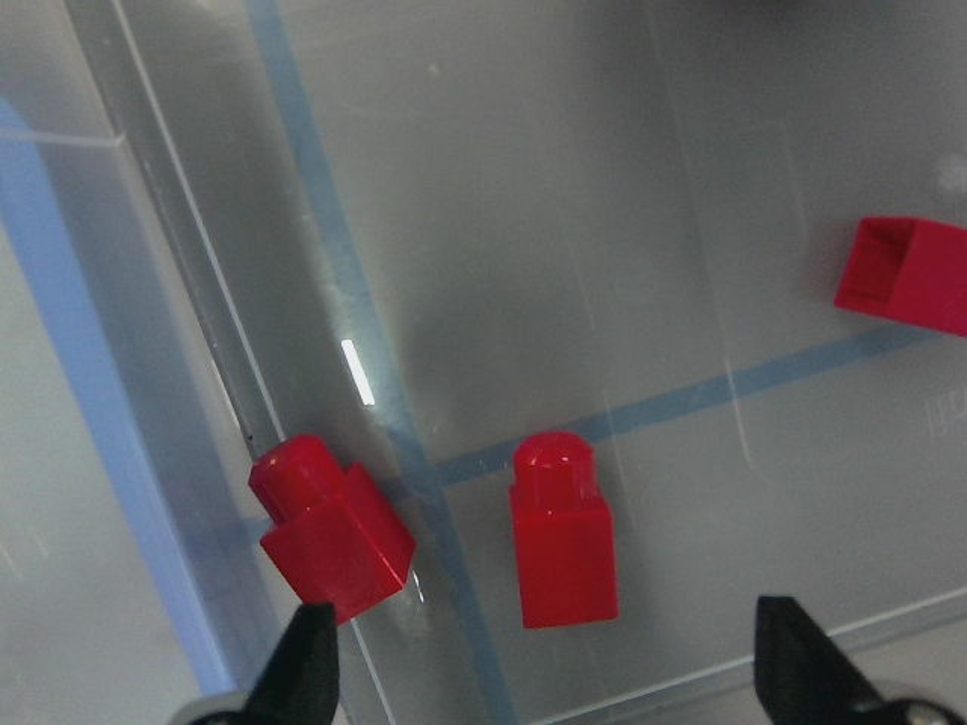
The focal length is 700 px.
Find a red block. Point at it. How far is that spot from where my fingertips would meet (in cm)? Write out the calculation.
Where the fingertips would meet: pixel (541, 616), depth: about 16.0 cm
Red block: pixel (562, 514), depth: about 21.6 cm
Forward = object depth - fingertip depth = 21.6 - 16.0 = 5.6 cm
Right of the fingertips: about 1.1 cm
Down from the fingertips: about -1.1 cm
Straight-line distance = sqrt(forward^2 + right^2 + down^2) = sqrt(5.6^2 + 1.1^2 + (-1.1)^2) = 5.8 cm
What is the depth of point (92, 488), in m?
0.250
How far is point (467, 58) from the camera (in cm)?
22.8
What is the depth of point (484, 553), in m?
0.258
